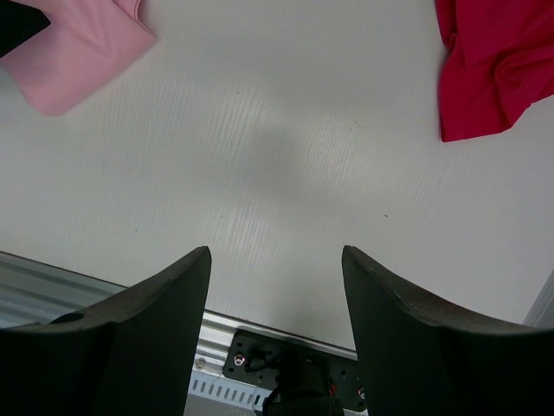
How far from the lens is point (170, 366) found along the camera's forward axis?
97 millimetres

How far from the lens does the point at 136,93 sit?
0.355m

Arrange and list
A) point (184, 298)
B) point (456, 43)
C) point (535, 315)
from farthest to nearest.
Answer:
point (535, 315), point (456, 43), point (184, 298)

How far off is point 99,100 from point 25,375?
375mm

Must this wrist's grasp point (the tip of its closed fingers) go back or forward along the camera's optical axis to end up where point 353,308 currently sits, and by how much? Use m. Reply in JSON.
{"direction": "back", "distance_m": 0.020}

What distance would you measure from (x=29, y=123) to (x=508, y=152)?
0.527 metres

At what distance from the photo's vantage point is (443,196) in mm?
384

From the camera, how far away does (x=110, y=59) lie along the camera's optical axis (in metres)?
0.343

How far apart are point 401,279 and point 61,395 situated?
0.291 feet

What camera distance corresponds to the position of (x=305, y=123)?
36.3cm

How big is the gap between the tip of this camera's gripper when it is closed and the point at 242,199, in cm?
24.1

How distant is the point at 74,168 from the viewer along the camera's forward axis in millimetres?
376

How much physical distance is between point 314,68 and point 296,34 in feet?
0.123

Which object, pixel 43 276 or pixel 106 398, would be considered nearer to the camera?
pixel 106 398

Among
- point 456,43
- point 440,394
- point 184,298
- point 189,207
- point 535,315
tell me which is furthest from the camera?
point 535,315

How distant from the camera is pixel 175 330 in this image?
10.0 centimetres

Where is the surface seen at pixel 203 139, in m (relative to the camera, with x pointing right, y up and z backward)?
(-0.081, 0.080, -0.368)

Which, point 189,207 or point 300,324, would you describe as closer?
point 189,207

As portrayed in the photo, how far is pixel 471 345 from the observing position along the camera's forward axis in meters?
0.050

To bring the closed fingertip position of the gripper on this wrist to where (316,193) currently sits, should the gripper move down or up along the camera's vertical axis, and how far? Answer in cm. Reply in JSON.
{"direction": "up", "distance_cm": 3.9}

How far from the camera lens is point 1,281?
412 mm

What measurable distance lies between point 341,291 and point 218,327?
0.162 meters

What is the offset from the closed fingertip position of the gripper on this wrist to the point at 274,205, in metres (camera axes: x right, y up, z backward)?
(-0.002, 0.025, -0.238)

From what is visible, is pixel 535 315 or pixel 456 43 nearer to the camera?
pixel 456 43

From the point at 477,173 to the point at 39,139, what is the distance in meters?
0.488

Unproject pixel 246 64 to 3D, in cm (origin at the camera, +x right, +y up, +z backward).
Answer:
(-3.3, 15.3, -34.7)

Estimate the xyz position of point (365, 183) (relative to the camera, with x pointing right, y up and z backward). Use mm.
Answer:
(99, 33, -380)
